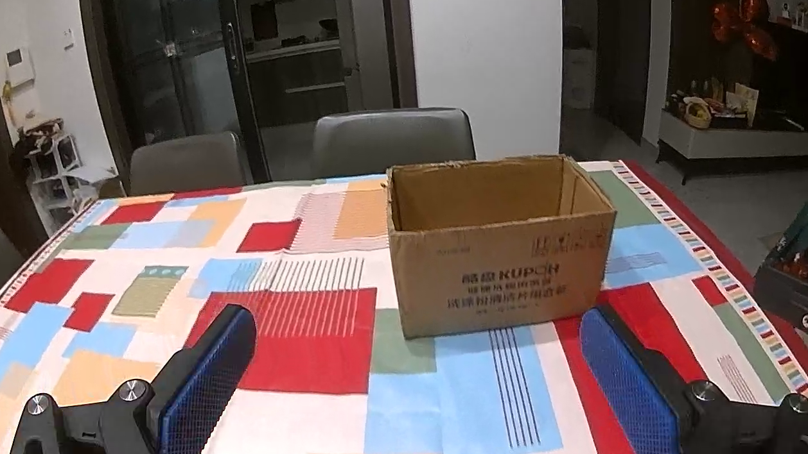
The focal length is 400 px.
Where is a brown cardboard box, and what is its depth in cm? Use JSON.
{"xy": [492, 244], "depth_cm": 37.0}
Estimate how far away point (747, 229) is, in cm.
163.6
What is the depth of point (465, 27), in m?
1.40
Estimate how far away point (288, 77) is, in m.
3.36
